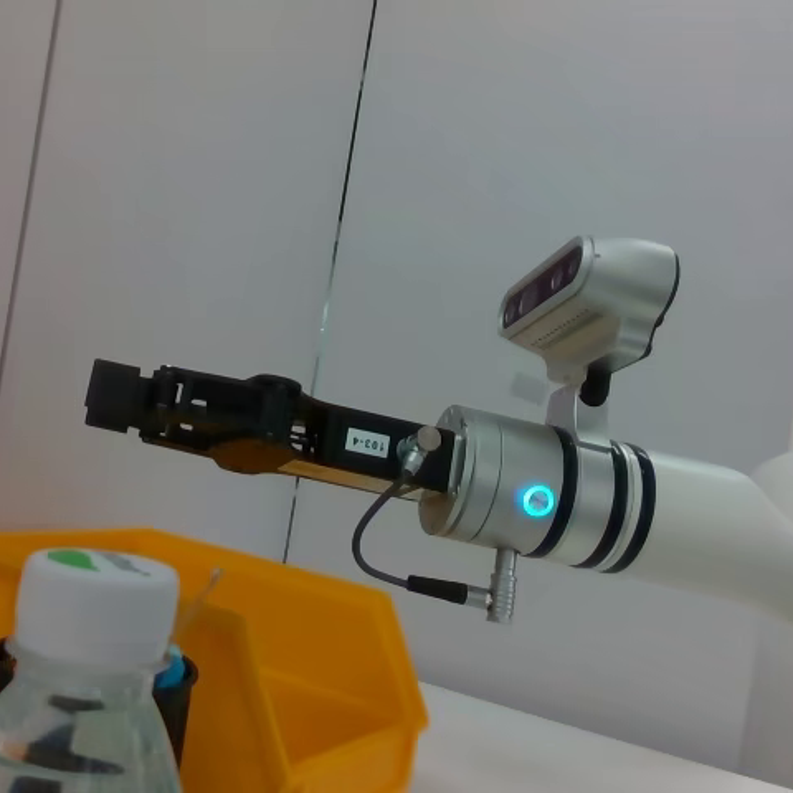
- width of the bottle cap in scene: 3.1 cm.
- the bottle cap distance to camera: 19.6 cm.
